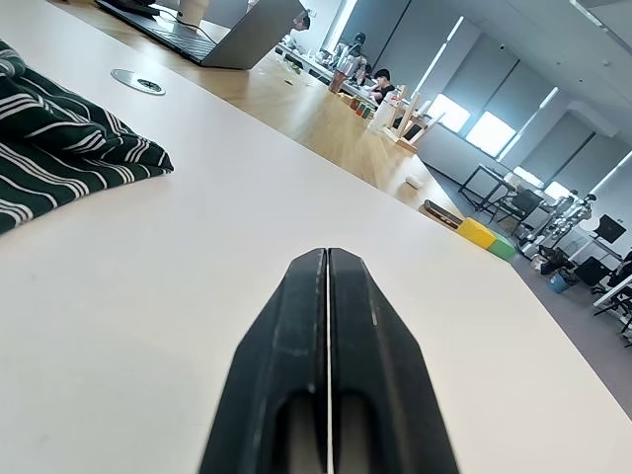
What's the distance to point (157, 460) from the camera position?
Answer:
11.6 centimetres
depth from camera for point (434, 397)
Answer:
5.6 centimetres
Is point (172, 169) or is point (105, 185) the farther one from the camera?
Answer:
point (172, 169)
Can you tell how far point (108, 170) is from the camera?
Answer:
21.8 centimetres
